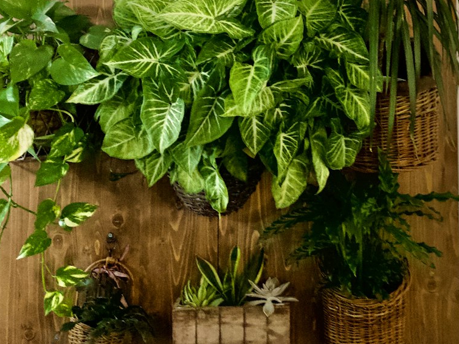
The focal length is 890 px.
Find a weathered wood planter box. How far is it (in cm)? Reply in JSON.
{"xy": [230, 330], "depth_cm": 158.8}
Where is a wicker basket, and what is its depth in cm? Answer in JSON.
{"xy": [365, 332], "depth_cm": 155.9}
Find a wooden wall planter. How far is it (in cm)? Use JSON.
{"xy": [159, 211], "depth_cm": 169.5}
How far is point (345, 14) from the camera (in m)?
1.47
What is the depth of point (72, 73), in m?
1.45
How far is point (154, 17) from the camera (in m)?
1.42
